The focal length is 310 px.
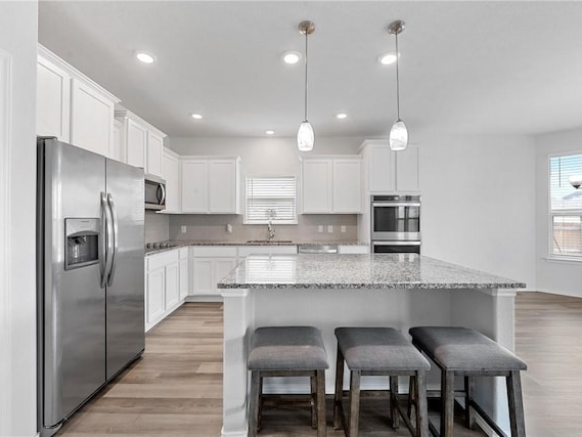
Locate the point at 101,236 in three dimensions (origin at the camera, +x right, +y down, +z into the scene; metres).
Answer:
(-1.35, 0.13, 2.20)

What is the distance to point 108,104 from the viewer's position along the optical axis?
270 cm

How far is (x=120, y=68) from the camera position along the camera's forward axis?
291cm

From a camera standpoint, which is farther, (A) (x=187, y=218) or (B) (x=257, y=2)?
(A) (x=187, y=218)

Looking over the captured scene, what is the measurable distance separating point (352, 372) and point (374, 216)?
3.27 m

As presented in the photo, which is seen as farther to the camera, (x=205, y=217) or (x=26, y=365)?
(x=205, y=217)

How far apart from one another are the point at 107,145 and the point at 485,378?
129 inches

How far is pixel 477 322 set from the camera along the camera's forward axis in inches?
72.4

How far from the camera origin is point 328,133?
16.7ft

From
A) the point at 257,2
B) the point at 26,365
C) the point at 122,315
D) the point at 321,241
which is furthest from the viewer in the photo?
the point at 321,241

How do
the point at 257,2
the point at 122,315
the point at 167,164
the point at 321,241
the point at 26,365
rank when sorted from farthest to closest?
the point at 321,241 > the point at 167,164 > the point at 122,315 > the point at 257,2 > the point at 26,365

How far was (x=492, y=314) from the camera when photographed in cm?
173

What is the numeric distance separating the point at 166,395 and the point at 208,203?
3.20m

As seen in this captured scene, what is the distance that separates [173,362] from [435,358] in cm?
220

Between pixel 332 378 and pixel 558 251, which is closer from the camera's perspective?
pixel 332 378

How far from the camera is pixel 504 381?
1.70 meters

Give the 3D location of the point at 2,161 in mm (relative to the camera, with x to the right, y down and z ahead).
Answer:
(-1475, -293, 1575)

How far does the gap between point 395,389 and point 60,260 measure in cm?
213

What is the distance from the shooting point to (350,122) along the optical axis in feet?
14.9

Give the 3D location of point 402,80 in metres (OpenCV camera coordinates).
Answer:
(1.15, -1.42, 3.17)

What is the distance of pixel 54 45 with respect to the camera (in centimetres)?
255

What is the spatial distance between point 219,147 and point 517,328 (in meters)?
4.93

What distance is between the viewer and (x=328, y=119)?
439 cm
